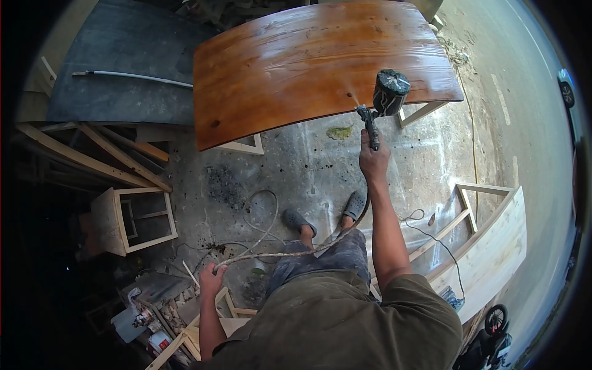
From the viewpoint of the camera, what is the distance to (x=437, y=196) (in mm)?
1230

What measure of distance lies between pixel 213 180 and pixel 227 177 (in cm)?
13.7

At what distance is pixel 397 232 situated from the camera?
41.0cm

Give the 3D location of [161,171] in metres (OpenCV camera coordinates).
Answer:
(-1.428, -0.129, 1.599)

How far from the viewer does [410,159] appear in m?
1.242

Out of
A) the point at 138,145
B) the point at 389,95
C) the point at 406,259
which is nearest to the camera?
the point at 389,95

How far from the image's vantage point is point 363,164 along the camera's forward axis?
446 millimetres

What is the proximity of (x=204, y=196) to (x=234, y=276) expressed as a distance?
77.3cm

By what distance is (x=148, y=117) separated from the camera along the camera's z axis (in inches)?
36.43

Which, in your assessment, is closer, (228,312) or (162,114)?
(162,114)

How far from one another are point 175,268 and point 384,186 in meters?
2.427

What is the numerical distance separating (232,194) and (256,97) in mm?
978

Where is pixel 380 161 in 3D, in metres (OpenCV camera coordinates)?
(0.195, -0.054, 0.419)

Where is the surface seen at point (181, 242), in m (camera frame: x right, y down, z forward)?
(-1.212, 0.612, 1.630)

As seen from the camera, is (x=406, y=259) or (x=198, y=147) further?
(x=198, y=147)

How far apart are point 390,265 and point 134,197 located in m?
2.736

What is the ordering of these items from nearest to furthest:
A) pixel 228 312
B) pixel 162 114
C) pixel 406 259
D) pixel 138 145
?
pixel 406 259, pixel 162 114, pixel 138 145, pixel 228 312

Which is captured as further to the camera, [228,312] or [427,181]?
[228,312]

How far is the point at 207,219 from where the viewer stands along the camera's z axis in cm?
149.5

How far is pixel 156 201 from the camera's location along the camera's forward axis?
1.704m

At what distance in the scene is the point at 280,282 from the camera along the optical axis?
0.573m

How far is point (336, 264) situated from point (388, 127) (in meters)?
1.081

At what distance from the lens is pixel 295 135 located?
53.91 inches
